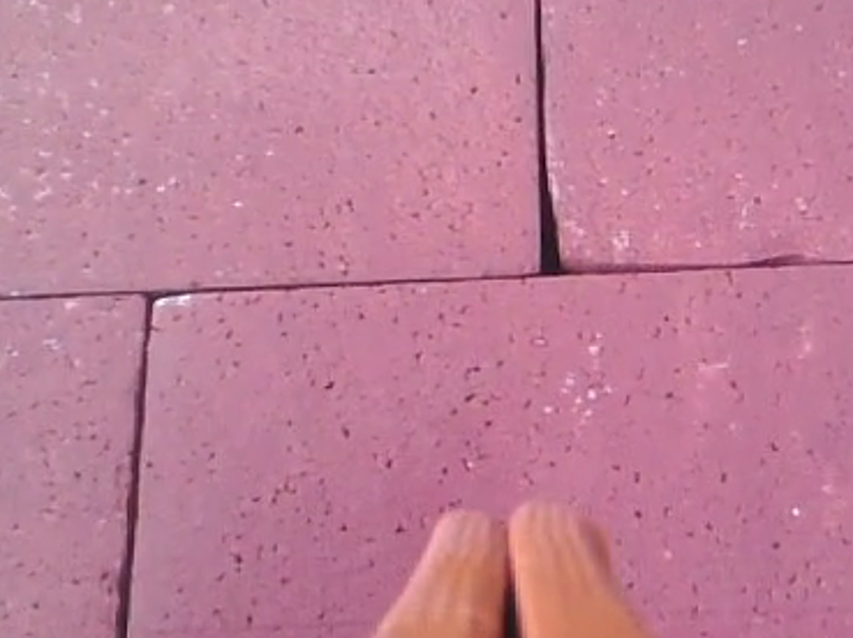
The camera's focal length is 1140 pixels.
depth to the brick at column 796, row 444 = 12 inches
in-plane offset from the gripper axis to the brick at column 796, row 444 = right 3 inches, then down 3 inches
